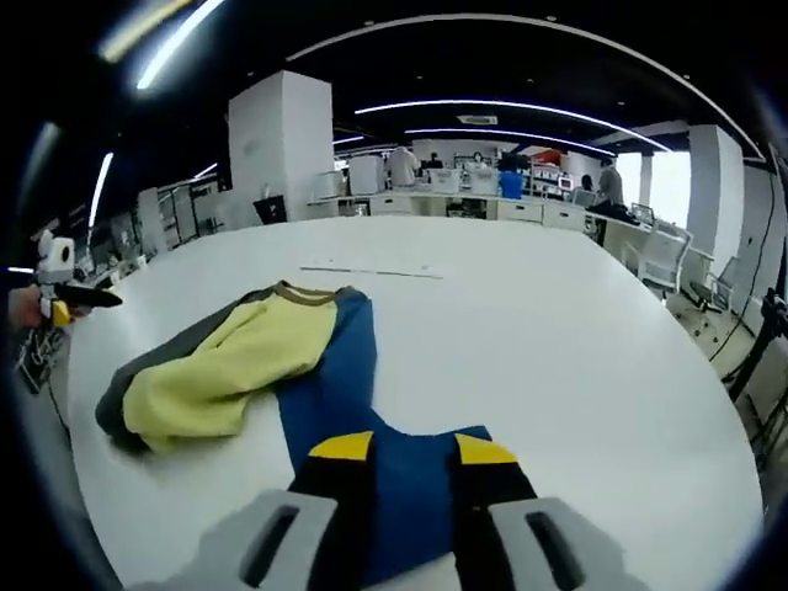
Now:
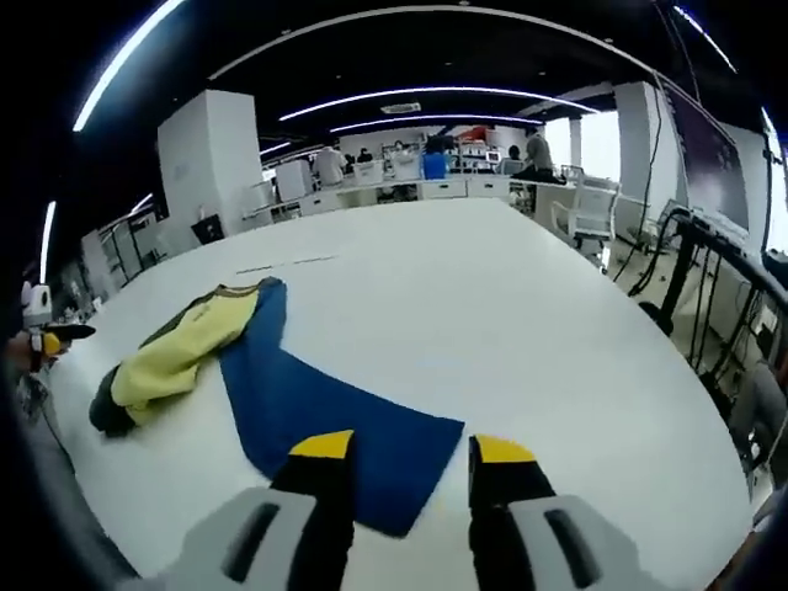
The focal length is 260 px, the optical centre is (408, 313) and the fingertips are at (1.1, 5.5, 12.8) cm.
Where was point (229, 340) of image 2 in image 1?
[296, 374]
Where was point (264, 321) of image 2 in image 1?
[344, 353]
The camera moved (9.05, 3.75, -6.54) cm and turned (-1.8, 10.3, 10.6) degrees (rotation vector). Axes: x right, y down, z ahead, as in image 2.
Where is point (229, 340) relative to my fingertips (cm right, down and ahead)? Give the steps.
In image 1: (296, 374)
Lens distortion: large, but it has little effect on this depth
Without the rotation = (296, 374) rotated by (1.8, -10.3, -10.6) degrees = (251, 397)
Disparity in y = 397 - 340 = 57 px
Pixels from centre = 397 - 313 = 84 px
Depth = (focal length * move down - pixels from centre * move ahead) / disparity = (260 * 3.75 - 84 * (-6.54)) / 57 = (975 - (-549.36)) / 57 = 1524.36 / 57 = 26.7 cm
Right of the camera ≈ -22.2 cm
Down from the camera ≈ 3.3 cm
Offset = (right, down, depth) - fingertips = (-22.2, 3.3, 26.7) - (1.1, 5.5, 12.8) = (-23.3, -2.2, 13.9) cm
Is that point where the fingertips would close? no
